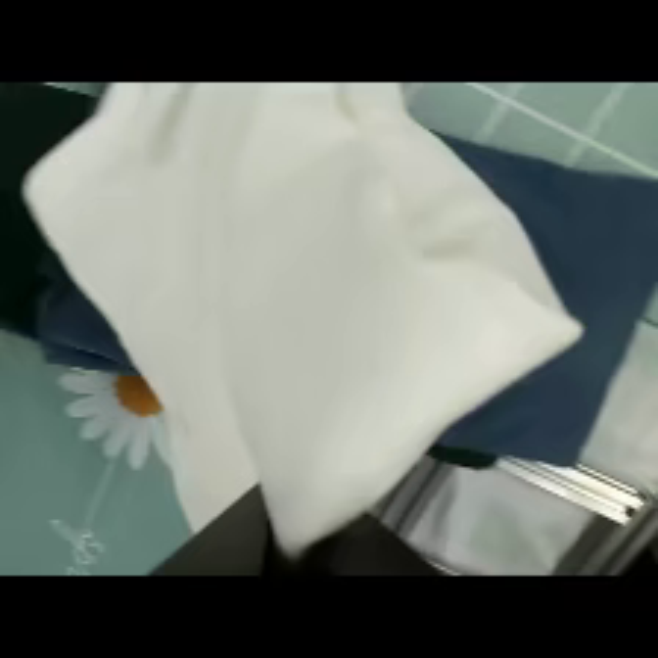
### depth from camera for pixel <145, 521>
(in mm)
about 516 millimeters

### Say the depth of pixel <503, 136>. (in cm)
about 41.0 centimeters

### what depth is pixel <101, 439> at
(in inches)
about 19.8 inches

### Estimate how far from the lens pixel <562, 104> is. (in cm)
about 40.1 centimeters

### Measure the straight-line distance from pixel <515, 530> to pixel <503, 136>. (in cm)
about 26.4 centimeters

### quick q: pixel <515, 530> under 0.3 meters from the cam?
no

